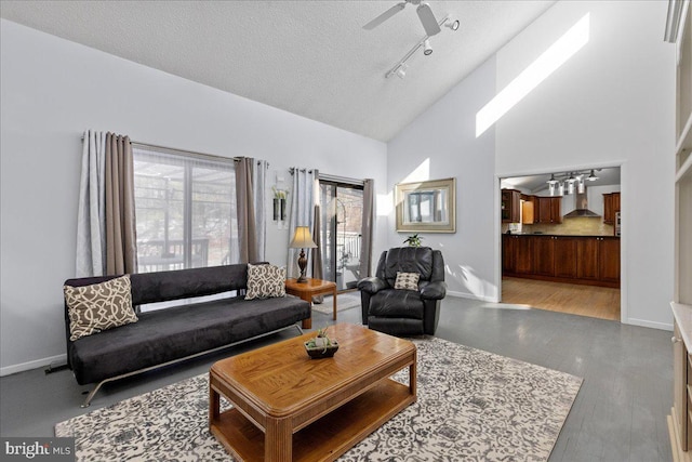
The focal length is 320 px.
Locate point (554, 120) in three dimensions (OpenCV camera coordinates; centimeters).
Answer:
(310, -164, 483)

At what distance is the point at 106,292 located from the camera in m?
2.78

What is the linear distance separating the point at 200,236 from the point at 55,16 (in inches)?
96.0

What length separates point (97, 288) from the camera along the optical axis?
2.76 metres

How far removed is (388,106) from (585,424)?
5138 millimetres

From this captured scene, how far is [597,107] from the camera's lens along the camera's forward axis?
4469mm

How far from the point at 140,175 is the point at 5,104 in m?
1.14

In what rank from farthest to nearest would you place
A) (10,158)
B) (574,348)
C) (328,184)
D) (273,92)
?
(328,184), (273,92), (574,348), (10,158)

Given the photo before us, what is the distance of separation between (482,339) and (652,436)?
173 cm

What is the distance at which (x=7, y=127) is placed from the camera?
9.32 ft

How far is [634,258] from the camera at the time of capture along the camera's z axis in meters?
4.20

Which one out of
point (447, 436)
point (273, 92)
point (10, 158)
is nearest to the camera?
point (447, 436)

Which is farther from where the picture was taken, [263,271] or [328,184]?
[328,184]

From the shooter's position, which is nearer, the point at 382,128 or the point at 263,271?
the point at 263,271

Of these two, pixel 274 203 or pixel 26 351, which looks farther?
pixel 274 203

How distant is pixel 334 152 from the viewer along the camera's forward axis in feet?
19.1

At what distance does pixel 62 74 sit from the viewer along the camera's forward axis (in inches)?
122

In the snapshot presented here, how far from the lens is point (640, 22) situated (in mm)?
4141

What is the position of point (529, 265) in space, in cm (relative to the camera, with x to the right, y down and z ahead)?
(427, 81, 755)

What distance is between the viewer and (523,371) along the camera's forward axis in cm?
282

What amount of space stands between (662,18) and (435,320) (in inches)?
183

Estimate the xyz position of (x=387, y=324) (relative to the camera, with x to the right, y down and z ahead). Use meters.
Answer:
(0.46, 1.03, 3.60)

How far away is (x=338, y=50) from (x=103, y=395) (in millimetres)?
4446
